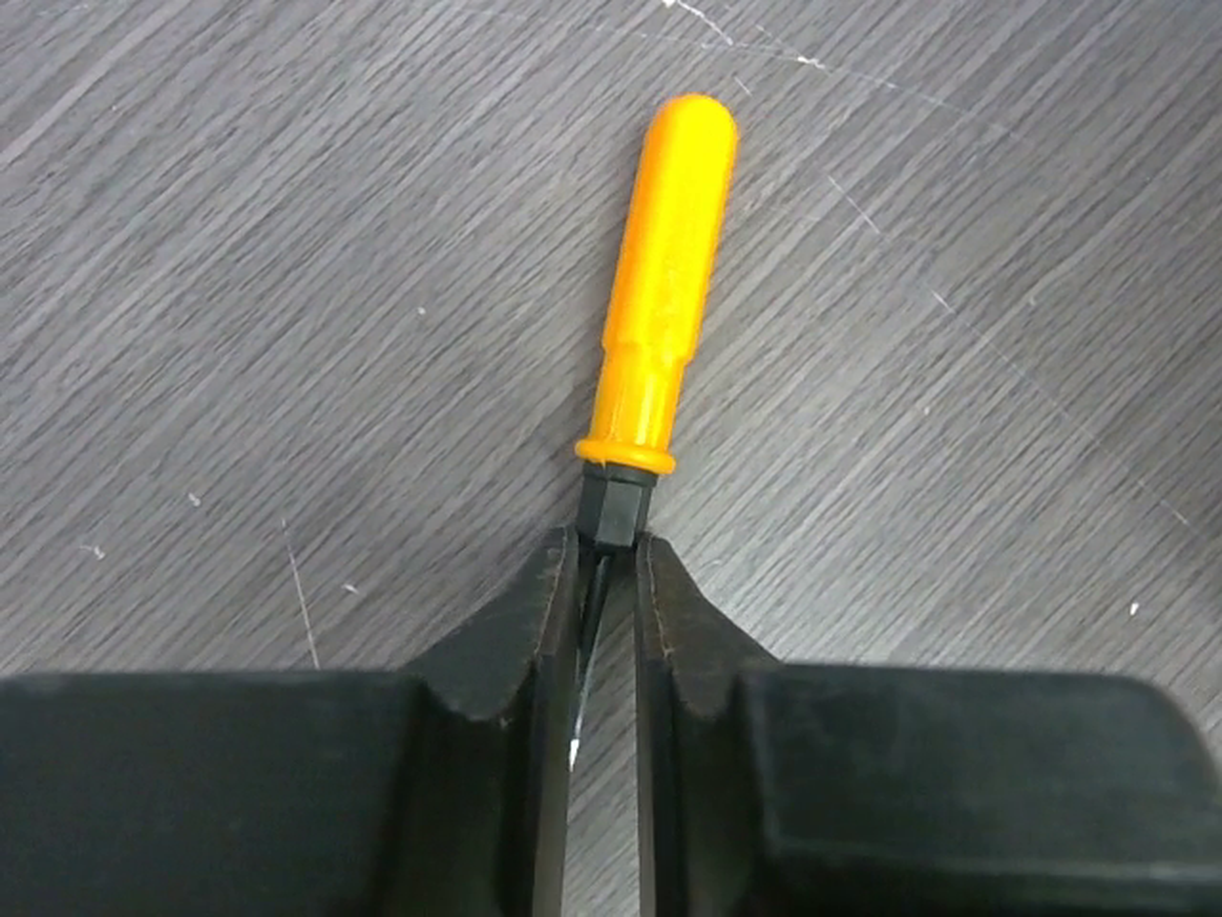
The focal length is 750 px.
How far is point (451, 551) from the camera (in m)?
0.150
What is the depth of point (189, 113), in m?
0.146
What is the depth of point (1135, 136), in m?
0.163
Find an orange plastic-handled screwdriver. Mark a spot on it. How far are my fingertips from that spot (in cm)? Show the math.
Where the fingertips would meet: at (600, 547), depth ≈ 14.9 cm
Orange plastic-handled screwdriver: at (680, 191), depth ≈ 13.8 cm
Ahead = object depth - fingertip depth = 13.8 - 14.9 = -1.1 cm
Right of the fingertips ≈ 1.5 cm
Down from the fingertips ≈ -6.7 cm
Total distance = √(ahead² + right² + down²) = √((-1.1)² + 1.5² + (-6.7)²) = 7.0 cm
